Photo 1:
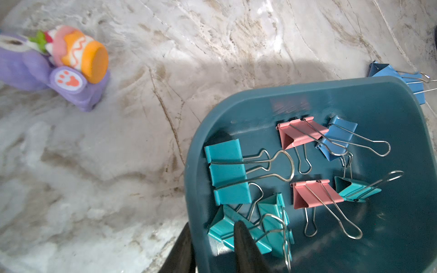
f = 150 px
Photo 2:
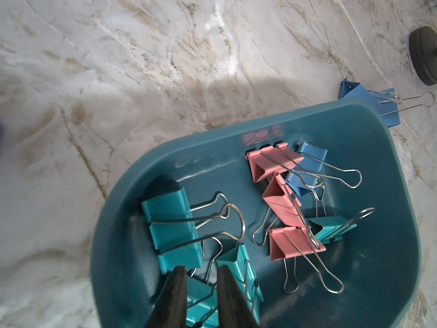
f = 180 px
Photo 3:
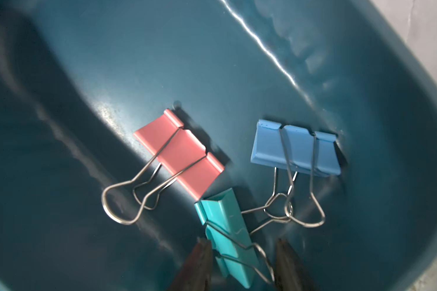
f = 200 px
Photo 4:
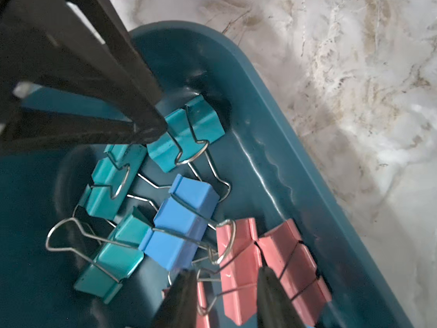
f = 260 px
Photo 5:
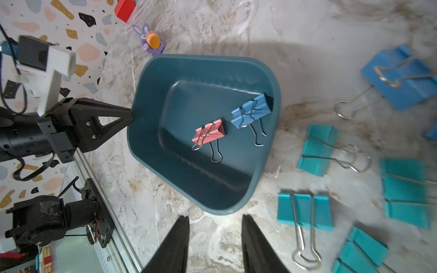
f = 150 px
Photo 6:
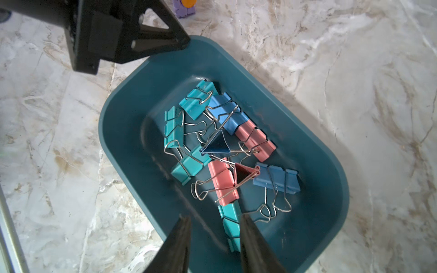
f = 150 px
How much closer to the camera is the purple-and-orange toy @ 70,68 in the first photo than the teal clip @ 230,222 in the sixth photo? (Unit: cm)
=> 9.8 cm
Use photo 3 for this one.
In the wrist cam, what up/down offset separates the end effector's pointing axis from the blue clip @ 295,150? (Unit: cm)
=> 2.8 cm up
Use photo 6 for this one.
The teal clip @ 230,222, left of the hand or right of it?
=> Right
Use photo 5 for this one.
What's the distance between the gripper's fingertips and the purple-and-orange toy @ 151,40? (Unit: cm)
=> 34.8 cm
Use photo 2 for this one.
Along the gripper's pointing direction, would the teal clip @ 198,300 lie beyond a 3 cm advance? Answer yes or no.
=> No
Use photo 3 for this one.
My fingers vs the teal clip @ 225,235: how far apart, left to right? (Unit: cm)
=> 1.2 cm to the left
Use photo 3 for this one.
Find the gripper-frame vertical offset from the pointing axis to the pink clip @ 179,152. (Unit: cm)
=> 2.7 cm up
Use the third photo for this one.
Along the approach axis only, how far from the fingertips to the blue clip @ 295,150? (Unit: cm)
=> 4.0 cm
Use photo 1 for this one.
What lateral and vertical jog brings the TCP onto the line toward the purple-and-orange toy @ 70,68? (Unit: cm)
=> 8.4 cm to the left, 8.3 cm up
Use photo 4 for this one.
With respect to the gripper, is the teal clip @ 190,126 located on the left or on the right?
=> Left
